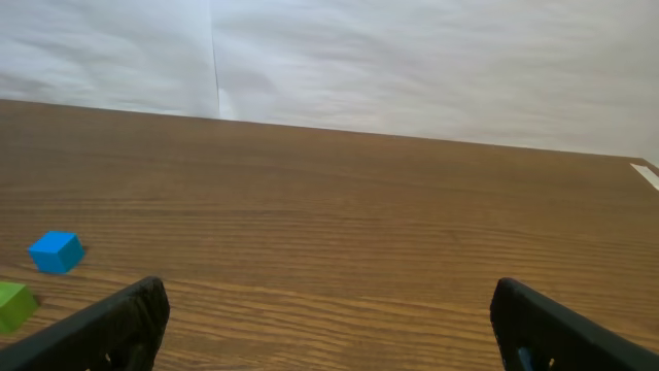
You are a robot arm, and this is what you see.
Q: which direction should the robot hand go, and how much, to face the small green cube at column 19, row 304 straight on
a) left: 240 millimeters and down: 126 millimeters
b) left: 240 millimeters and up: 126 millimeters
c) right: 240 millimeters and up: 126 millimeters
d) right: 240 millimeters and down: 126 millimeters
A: a
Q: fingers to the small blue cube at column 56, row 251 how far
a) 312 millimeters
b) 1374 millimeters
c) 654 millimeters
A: a
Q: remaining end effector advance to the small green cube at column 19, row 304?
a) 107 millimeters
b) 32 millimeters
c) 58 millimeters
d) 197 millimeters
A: a
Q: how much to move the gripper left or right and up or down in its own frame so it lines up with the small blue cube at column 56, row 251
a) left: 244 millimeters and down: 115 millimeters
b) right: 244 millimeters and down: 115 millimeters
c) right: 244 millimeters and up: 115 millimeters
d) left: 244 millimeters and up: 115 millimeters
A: a
